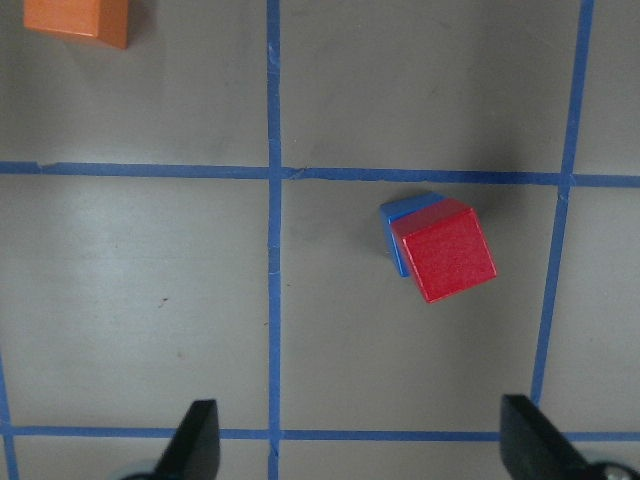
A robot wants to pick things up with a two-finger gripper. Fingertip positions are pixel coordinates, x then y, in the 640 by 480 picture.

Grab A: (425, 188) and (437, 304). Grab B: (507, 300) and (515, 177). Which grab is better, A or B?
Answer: A

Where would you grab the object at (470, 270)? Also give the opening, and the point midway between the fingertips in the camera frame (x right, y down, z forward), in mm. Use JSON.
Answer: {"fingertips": [[386, 262], [486, 224]], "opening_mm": 73, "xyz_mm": [79, 3, 323]}

